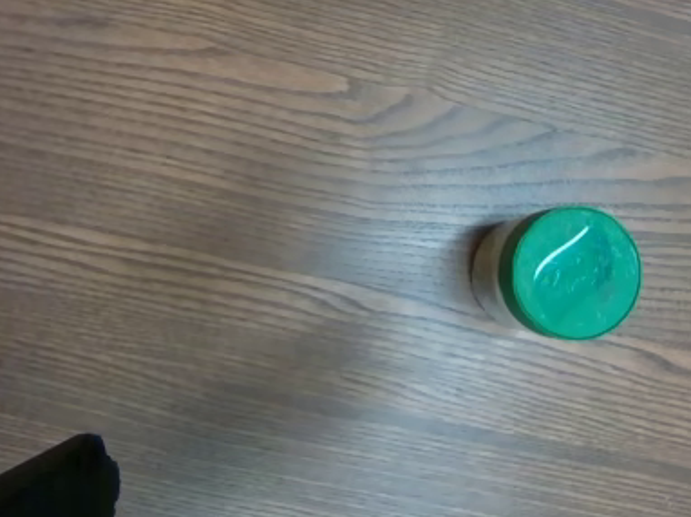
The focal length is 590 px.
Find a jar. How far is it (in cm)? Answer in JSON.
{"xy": [556, 270], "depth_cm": 27.9}
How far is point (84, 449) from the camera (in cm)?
8.9
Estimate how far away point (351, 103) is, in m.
0.357
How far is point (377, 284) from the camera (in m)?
0.356
